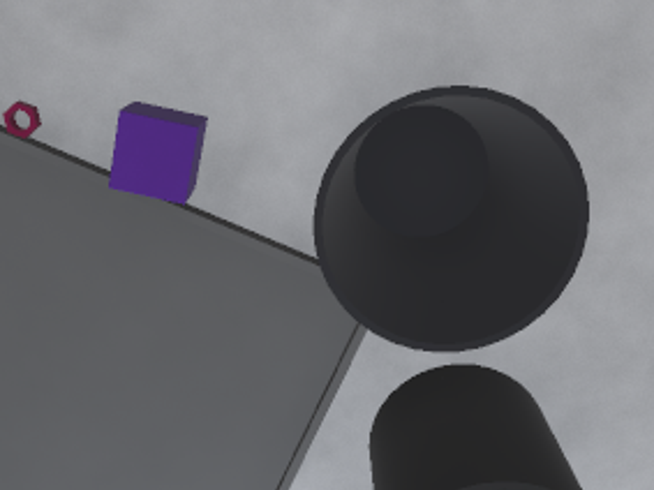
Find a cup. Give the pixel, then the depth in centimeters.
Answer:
[451,218], 38.2 centimeters

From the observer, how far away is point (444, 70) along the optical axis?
37.0 cm

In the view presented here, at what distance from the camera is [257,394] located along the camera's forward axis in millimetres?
404

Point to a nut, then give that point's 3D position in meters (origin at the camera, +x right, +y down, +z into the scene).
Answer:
(12, 119), at (-0.131, -0.052, 0.370)

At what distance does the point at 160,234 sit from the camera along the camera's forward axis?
1.260 feet

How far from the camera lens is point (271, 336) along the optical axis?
1.301 feet

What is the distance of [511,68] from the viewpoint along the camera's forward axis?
0.370m

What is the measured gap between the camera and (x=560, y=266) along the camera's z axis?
0.298 m

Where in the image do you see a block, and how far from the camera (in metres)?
(158,151), 0.346 metres

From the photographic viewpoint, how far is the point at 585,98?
1.224ft

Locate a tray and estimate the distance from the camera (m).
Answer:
(8, 419), 0.407 m
